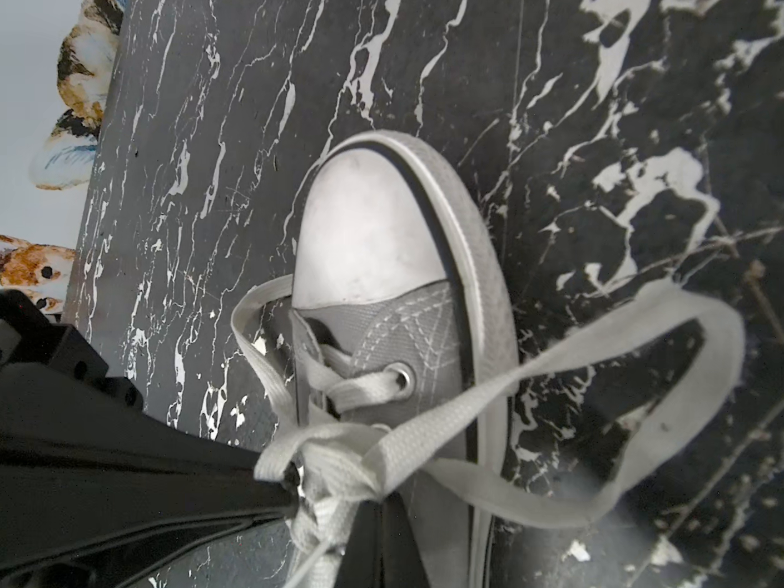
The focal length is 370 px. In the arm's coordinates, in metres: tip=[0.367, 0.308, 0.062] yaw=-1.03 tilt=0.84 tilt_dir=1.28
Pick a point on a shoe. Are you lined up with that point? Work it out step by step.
Shoe: pixel (393, 419)
Where the gripper would land if it went straight down: (406, 511)
Offset right in the picture ≈ -0.007 m
Offset up in the picture ≈ 0.020 m
Picture right, in the arm's axes = (cos(yaw), sin(yaw)) = (cos(-1.03), sin(-1.03)) = (0.515, -0.857)
Picture up, in the arm's axes = (-sin(yaw), cos(yaw)) = (0.857, 0.515)
Move = offset right × picture right + offset up × picture up = -0.007 × (0.515, -0.857) + 0.020 × (0.857, 0.515) = (0.014, 0.016) m
Target = tip + move = (0.367, 0.308) + (0.014, 0.016) = (0.381, 0.324) m
Distance to move = √(0.014² + 0.016²) = 0.021 m
Lined up (within 0.02 m)? 0.021 ≥ 0.02, so no
